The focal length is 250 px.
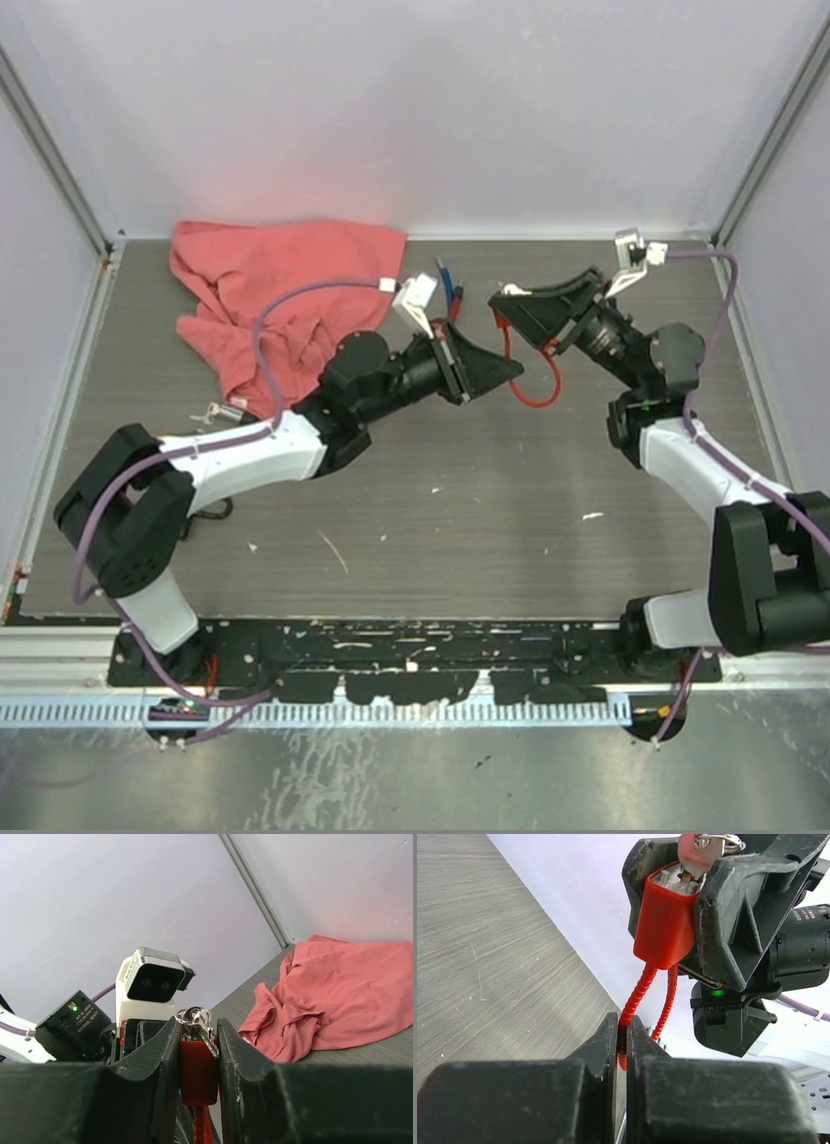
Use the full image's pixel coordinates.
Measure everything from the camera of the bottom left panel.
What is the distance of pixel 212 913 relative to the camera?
0.85m

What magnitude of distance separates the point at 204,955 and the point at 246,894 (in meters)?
0.25

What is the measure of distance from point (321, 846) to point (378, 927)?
0.22 metres

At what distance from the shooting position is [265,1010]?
580mm

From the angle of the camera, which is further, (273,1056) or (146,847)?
(146,847)

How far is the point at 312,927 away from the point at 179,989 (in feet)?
2.18

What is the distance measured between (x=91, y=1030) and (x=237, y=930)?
0.72 m

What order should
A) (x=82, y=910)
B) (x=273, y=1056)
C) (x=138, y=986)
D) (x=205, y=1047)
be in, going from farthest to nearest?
(x=82, y=910) > (x=273, y=1056) > (x=138, y=986) > (x=205, y=1047)

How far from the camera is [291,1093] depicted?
3.6cm

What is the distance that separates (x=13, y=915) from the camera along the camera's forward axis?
0.69 m

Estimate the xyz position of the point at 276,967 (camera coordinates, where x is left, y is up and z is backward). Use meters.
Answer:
(-0.239, 0.078, -0.826)

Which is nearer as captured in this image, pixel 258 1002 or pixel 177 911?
pixel 258 1002

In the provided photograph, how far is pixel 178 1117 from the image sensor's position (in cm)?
16.0

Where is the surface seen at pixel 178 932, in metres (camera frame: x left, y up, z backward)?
(0.081, 0.195, -0.833)

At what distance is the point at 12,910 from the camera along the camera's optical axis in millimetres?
689

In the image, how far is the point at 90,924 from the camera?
75.3cm

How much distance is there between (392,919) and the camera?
1.714ft

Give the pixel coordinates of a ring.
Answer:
(196,1020)
